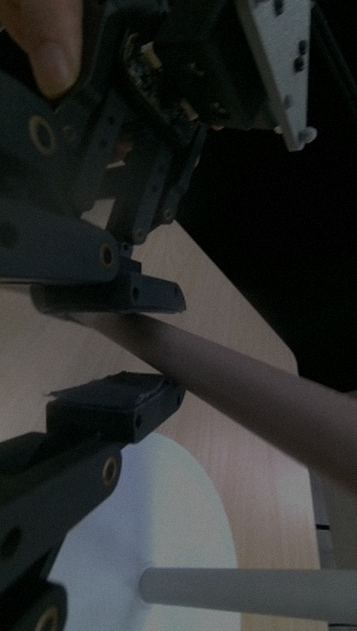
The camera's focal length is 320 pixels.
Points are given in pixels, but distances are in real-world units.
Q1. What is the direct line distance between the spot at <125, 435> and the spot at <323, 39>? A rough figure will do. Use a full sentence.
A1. A straight line from the spot at <125, 435> to the spot at <323, 39> would be 125cm long.

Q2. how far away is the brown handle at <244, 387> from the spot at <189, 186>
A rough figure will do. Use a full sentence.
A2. The estimated distance from the brown handle at <244, 387> to the spot at <189, 186> is 132cm.

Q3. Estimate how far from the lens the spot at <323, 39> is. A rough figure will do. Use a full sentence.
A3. From the viewpoint of this photo, the spot at <323, 39> is 92cm away.

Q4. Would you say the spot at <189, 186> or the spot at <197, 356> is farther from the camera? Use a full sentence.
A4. For the spot at <189, 186> versus the spot at <197, 356>, the deeper object is the spot at <189, 186>.

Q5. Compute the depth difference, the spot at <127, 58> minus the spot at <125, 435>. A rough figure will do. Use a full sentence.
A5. From the camera, the spot at <127, 58> is more distant than the spot at <125, 435> by 5cm.

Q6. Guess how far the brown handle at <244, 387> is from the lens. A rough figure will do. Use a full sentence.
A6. The scene depth at the brown handle at <244, 387> is 7cm.

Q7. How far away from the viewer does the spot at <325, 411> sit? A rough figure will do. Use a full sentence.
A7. The spot at <325, 411> sits 6cm from the camera.

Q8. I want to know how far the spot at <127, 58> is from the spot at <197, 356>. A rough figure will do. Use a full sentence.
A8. The segment joining the spot at <127, 58> and the spot at <197, 356> has a length of 12cm.

